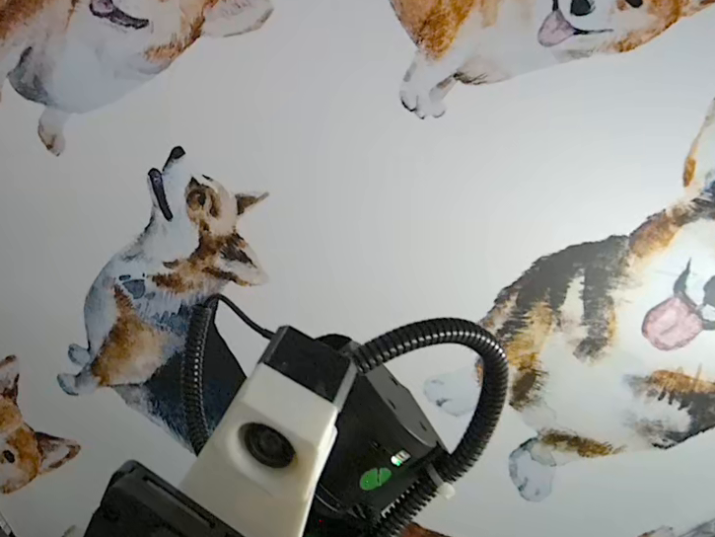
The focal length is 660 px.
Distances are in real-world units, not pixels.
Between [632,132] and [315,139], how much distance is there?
11.78 inches

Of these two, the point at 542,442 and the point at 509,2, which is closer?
the point at 509,2

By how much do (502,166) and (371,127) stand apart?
13.3cm

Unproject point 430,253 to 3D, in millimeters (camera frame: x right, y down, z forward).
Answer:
(65, -17, 769)

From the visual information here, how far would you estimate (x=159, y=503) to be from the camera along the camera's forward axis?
0.248 m

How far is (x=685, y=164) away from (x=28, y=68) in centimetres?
68.6

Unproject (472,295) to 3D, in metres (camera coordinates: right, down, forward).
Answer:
(0.105, 0.025, 0.778)

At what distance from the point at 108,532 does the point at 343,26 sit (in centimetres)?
60.1

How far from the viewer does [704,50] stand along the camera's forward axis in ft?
2.532

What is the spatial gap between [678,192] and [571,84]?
0.138m

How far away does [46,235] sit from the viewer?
28.46 inches

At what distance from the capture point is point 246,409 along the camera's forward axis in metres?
0.223

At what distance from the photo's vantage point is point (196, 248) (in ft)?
2.439

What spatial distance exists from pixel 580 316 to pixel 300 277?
276mm

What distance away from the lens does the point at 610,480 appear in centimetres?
81.1

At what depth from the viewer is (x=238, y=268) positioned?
751 millimetres

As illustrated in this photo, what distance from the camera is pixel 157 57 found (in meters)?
0.713

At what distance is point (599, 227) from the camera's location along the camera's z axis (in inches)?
30.79

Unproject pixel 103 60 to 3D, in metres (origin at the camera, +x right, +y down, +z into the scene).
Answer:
(-0.285, -0.224, 0.706)
